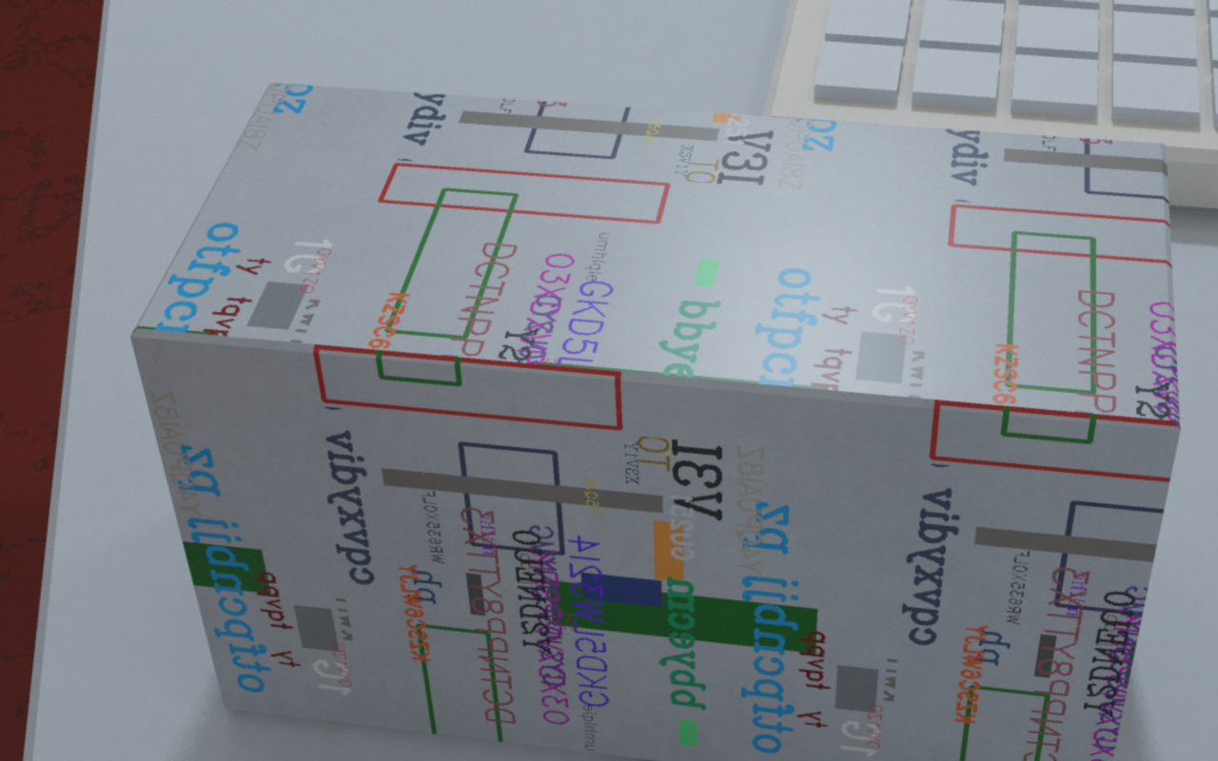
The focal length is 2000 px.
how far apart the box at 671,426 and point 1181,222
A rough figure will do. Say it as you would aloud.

One hundred seventy-four millimetres

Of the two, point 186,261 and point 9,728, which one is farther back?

Point 9,728

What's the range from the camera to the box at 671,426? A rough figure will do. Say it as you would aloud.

Two hundred forty-five millimetres

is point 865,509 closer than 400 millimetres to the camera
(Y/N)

Y

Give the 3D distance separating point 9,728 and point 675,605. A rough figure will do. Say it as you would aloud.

Nine hundred thirty-seven millimetres

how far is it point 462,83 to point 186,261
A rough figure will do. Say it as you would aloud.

One hundred seventy-four millimetres

